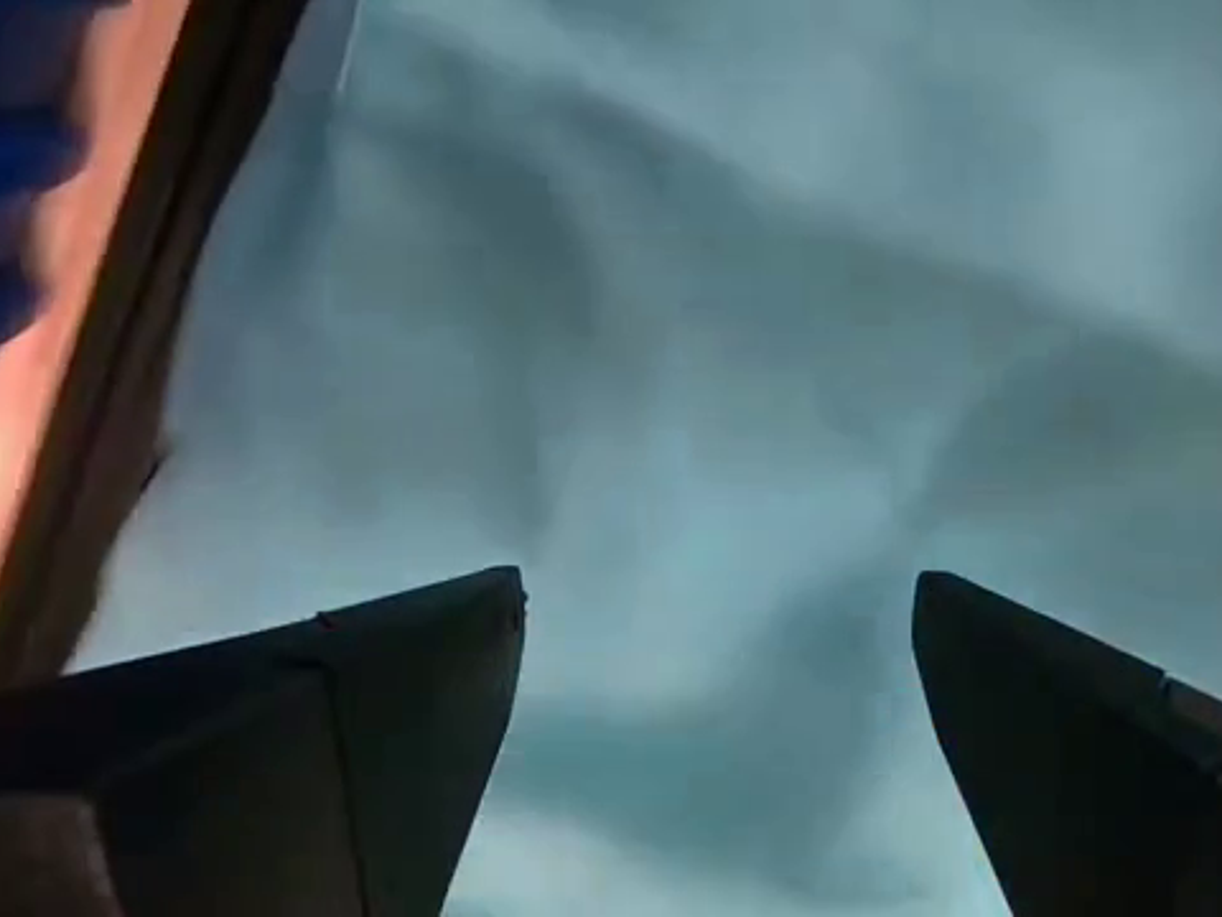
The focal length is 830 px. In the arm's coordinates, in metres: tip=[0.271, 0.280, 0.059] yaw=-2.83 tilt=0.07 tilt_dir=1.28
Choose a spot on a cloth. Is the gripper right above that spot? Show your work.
Cloth: pixel (698, 459)
Going straight down, the gripper lands at: (716, 432)
Error right in the picture ≈ -0.004 m
Error up in the picture ≈ -0.005 m
Picture right, in the arm's axes = (cos(yaw), sin(yaw)) = (cos(-2.83), sin(-2.83)) = (-0.952, -0.307)
Picture up, in the arm's axes = (-sin(yaw), cos(yaw)) = (0.307, -0.952)
Move = error right · picture right + error up · picture up = -0.004 · (-0.952, -0.307) + (-0.005) · (0.307, -0.952) = (0.002, 0.006) m
Goal = tip + move = (0.271, 0.280) + (0.002, 0.006) = (0.273, 0.286) m
Length of the move = √(0.002² + 0.006²) = 0.006 m
Lined up (within 0.02 m)? 0.006 < 0.02, so yes
